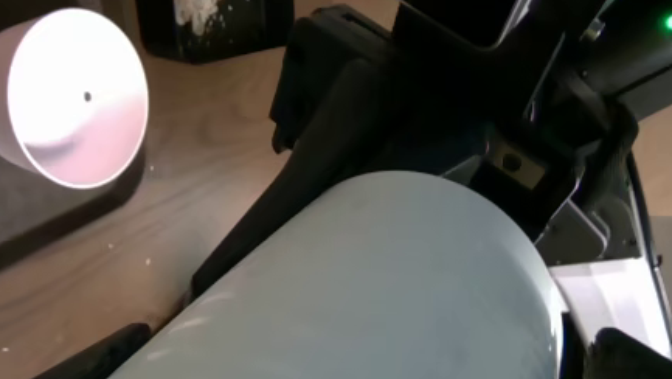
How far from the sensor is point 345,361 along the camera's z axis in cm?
7.1

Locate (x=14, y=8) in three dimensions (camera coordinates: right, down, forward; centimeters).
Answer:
(-21.3, -12.0, 34.5)

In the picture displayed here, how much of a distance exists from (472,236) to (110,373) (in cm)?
6.7

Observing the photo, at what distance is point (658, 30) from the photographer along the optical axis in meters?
0.171

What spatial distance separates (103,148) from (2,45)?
0.337ft

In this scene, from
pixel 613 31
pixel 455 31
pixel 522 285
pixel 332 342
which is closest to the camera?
pixel 332 342

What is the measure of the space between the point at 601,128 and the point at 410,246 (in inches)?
5.60

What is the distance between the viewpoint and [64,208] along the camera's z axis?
40.3 cm

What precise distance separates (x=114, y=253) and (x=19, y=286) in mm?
92

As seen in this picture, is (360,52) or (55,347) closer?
(360,52)

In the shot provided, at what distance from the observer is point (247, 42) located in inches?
25.07

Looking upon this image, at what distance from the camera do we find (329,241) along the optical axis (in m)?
0.096

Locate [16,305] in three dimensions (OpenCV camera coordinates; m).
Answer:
(-0.225, 0.081, 0.374)

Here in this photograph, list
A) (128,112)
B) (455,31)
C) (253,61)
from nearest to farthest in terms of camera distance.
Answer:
(455,31)
(128,112)
(253,61)

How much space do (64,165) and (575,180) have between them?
34.9 cm

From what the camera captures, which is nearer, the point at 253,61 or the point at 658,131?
the point at 253,61

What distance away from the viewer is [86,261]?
43.2 cm

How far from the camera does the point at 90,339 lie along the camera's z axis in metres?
0.445

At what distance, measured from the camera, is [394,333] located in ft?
0.254

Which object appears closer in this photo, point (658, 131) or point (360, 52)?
point (360, 52)

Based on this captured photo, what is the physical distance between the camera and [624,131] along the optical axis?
0.195 m

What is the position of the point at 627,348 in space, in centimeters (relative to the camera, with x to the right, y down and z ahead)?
(4.8, 2.6, 8.0)

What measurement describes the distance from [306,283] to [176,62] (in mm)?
483
